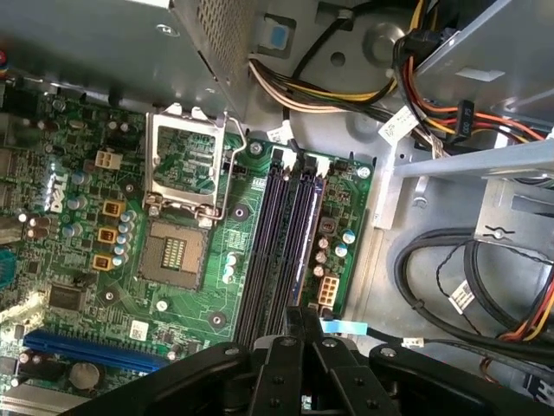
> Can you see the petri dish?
no
> Give a pixel on the green motherboard, and its distance along the optical axis in metres.
[79, 173], 0.216 meters
> What's the length of the vector from the spot at [67, 354] to the spot at [350, 189]? Tell me briefly.
Roughly 0.217 meters in a straight line.
